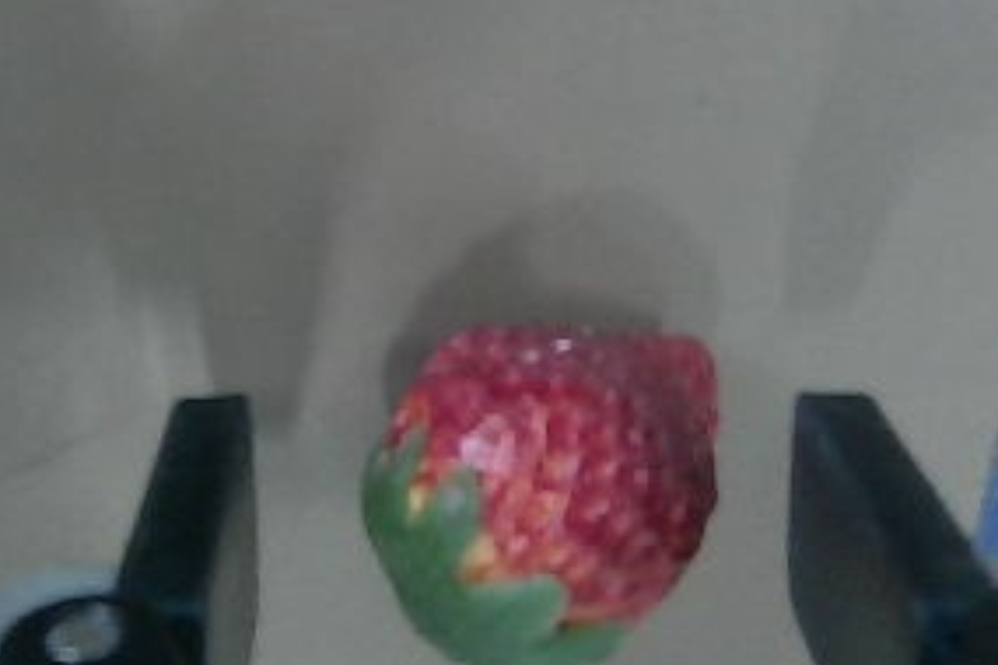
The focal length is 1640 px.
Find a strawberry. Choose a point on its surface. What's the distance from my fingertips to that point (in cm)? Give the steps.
Where the fingertips would meet: pixel (526, 489), depth ≈ 15.9 cm
Strawberry: pixel (541, 474), depth ≈ 14.3 cm
Forward = object depth - fingertip depth = 14.3 - 15.9 = -1.6 cm
Right of the fingertips ≈ 0.0 cm
Down from the fingertips ≈ -0.5 cm
Straight-line distance = √(forward² + right² + down²) = √((-1.6)² + 0.0² + (-0.5)²) = 1.7 cm
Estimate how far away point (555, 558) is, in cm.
14.2
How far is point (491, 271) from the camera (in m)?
0.160
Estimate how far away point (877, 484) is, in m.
0.133
